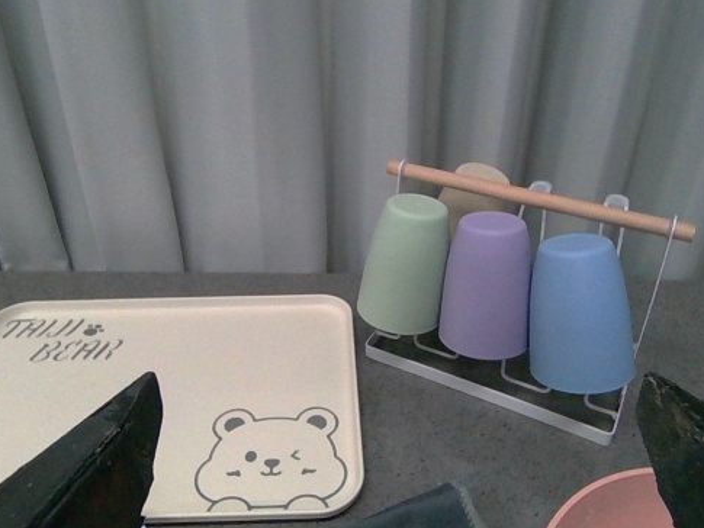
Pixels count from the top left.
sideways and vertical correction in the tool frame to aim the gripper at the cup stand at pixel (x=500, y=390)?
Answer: 131 mm right and 285 mm down
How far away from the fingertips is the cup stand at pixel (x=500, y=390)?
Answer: 436 mm
